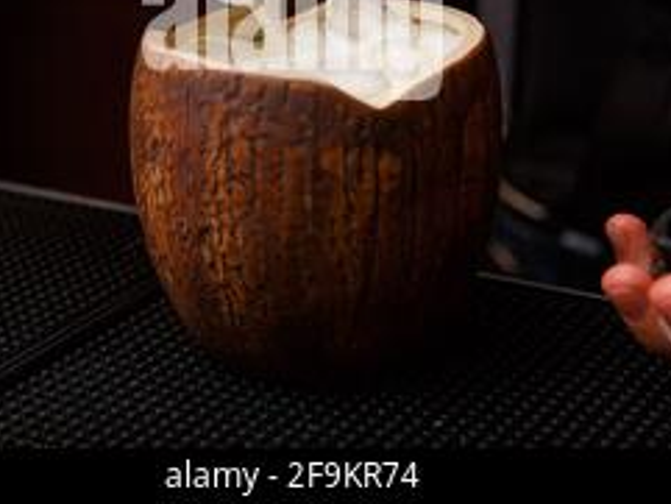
please estimate depth for the coconut shell cup at column 313, row 204
27.9 inches

Let me know the depth of the point at column 399, row 246.
28.4 inches

Camera distance of the point at column 126, row 368?
29.8 inches

What depth would a depth sensor at the camera report for the point at column 34, row 271?
33.0 inches

The point at column 210, row 290 is how far from the camera?
28.9 inches

